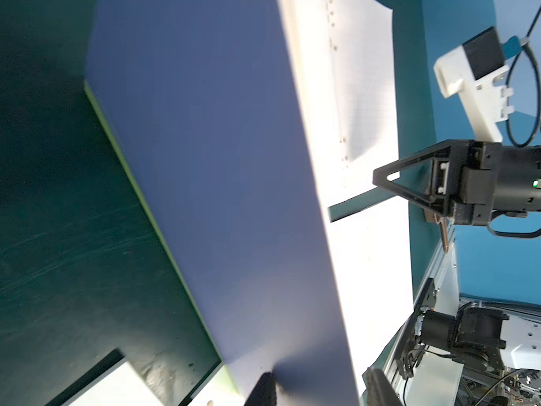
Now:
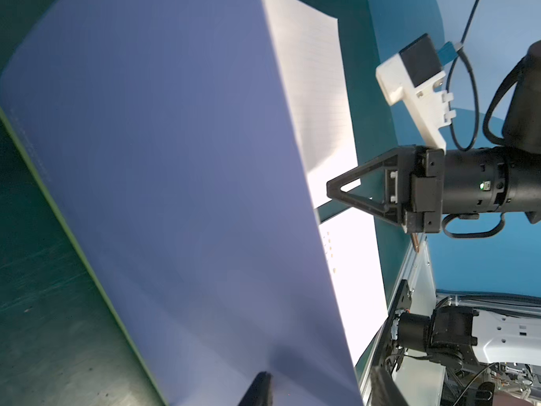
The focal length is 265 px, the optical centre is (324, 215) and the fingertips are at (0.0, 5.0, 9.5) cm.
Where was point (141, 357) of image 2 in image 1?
[200, 313]
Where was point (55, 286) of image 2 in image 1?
[146, 236]
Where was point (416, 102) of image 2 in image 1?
[474, 95]
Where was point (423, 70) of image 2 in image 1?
[485, 63]
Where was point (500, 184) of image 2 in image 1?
out of view
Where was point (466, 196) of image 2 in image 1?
[517, 193]
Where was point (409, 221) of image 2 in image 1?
[458, 212]
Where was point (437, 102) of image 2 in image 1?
[496, 97]
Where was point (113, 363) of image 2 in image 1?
[181, 312]
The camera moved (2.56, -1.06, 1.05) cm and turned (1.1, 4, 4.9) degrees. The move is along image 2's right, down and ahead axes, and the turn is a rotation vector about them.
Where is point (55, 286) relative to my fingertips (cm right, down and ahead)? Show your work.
In image 1: (146, 236)
Lens distortion: small
Without the rotation = (146, 236) rotated by (-1.1, -4, -4.9) degrees = (120, 259)
Disparity in x = 120 − 55 = 65 px
Pixels from centre = 120 − 324 = -204 px
Depth = (focal length × move right − pixels from centre × move ahead) ÷ disparity = (265 × 2.56 − (-204) × 1.05) ÷ 65 = (678.4 − (-214.2)) ÷ 65 = 892.6 ÷ 65 = 13.7 cm
Right of the camera ≈ -14.0 cm
Down from the camera ≈ 3.4 cm
Offset = (right, down, depth) − fingertips = (-14.0, 3.4, 13.7) − (0.0, 5.0, 9.5) = (-14.0, -1.6, 4.2) cm
Between the fingers? no
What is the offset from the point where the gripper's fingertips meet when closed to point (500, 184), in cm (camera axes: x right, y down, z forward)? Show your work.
In image 1: out of view, so can't triangulate
Depth by eye ≈ 22.0 cm
Right of the camera ≈ 14.6 cm
Down from the camera ≈ -2.4 cm
Offset = (right, down, depth) − fingertips = (14.6, -2.4, 22.0) − (0.0, 5.0, 9.5) = (14.6, -7.4, 12.5) cm
Between the fingers? no
